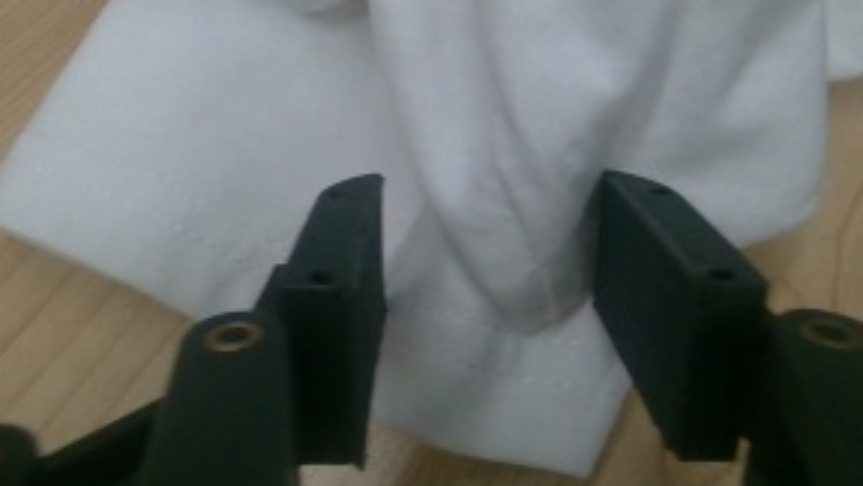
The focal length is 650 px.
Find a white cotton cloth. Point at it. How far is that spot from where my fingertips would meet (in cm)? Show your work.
Where the fingertips would meet: pixel (481, 232), depth ≈ 11.4 cm
White cotton cloth: pixel (480, 13), depth ≈ 9.4 cm
Ahead = object depth - fingertip depth = 9.4 - 11.4 = -2.0 cm
Right of the fingertips ≈ -0.2 cm
Down from the fingertips ≈ -3.3 cm
Total distance = sqrt(ahead^2 + right^2 + down^2) = sqrt((-2.0)^2 + (-0.2)^2 + (-3.3)^2) = 3.9 cm
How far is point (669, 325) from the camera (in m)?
0.08
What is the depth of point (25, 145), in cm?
12.6
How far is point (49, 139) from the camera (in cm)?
12.6
